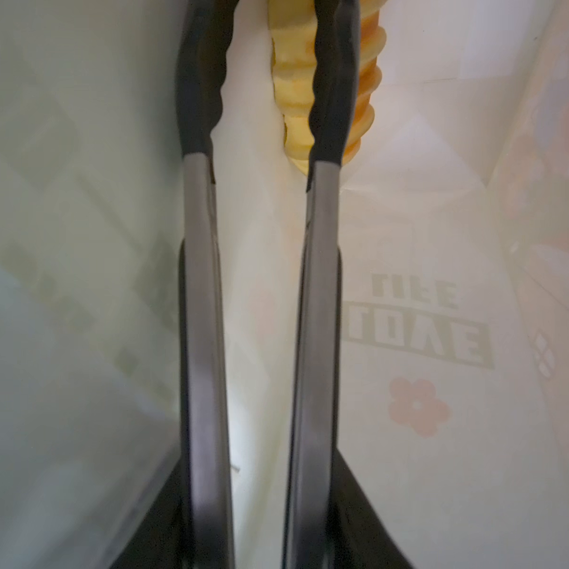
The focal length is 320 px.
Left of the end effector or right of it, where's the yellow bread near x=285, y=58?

I'd say right.

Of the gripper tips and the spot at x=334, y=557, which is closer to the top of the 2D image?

The gripper tips are nearer the top of the 2D image than the spot at x=334, y=557.

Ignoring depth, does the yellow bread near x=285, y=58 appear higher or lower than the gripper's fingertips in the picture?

The yellow bread near x=285, y=58 is higher in the picture.

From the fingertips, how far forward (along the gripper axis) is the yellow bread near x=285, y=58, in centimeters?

It's 11.9 cm.

